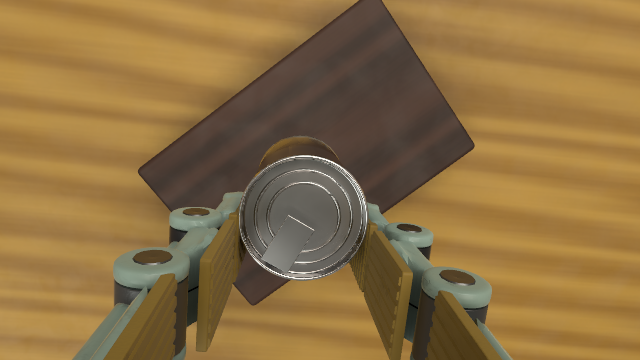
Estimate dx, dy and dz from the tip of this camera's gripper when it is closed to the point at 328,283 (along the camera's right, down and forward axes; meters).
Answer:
(0.020, 0.098, 0.310)

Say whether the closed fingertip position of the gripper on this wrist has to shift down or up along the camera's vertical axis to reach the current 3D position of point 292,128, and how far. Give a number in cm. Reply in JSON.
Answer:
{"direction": "up", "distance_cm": 7.9}

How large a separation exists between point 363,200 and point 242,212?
5.3cm

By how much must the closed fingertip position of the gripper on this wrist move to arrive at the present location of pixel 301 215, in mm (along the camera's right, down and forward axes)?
(1, -14, -14)

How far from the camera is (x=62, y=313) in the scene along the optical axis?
1.619ft

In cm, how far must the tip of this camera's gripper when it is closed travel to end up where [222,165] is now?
21.5

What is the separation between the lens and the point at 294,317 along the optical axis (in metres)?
0.513

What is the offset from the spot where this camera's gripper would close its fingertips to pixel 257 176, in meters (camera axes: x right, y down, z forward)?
(-0.017, -0.031, -0.023)

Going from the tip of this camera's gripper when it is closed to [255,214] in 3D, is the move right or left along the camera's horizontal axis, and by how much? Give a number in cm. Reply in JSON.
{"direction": "left", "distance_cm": 1.9}

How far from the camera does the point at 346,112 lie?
38.9 cm

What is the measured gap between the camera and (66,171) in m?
0.461

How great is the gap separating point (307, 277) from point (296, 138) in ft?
0.335

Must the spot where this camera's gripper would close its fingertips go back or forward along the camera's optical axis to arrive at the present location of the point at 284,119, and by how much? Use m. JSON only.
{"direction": "forward", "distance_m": 0.189}

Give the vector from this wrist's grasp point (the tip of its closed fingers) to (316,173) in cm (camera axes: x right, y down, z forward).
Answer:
(0.8, -3.3, -1.8)

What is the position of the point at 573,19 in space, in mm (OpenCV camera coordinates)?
(287, -182, 463)

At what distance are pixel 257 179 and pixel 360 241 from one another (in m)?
0.053

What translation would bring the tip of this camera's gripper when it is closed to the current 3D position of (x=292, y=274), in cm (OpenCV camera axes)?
(-0.3, 1.3, -1.1)

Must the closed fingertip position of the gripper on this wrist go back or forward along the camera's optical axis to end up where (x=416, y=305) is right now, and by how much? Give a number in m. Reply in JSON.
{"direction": "back", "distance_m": 0.055}

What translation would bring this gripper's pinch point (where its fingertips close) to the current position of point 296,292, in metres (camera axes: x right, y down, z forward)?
(-0.020, 0.109, 0.309)

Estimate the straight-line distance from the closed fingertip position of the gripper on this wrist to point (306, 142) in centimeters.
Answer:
6.3
